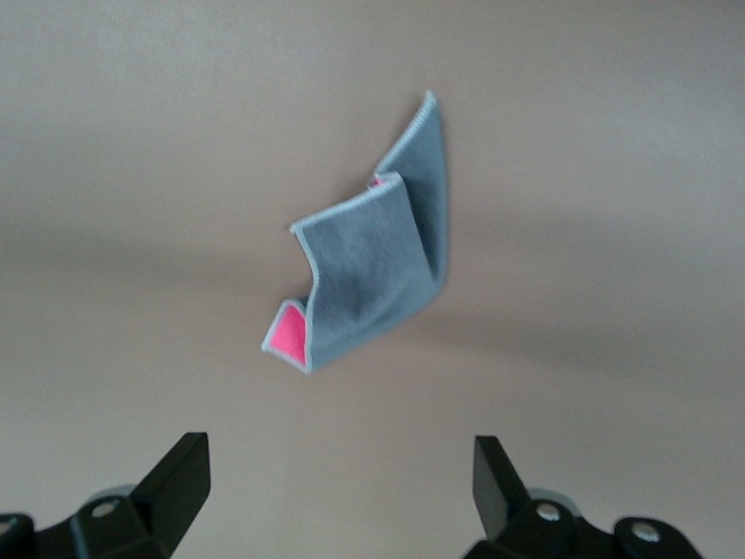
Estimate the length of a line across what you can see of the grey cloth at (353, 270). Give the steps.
Physical span: about 22.8 cm
Endpoints: (270, 352), (446, 179)
Apparent span = sqrt((446 - 270)^2 + (352 - 179)^2) = 247 px
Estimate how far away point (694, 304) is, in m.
0.398
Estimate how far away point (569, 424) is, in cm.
44.4
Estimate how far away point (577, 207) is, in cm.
37.5
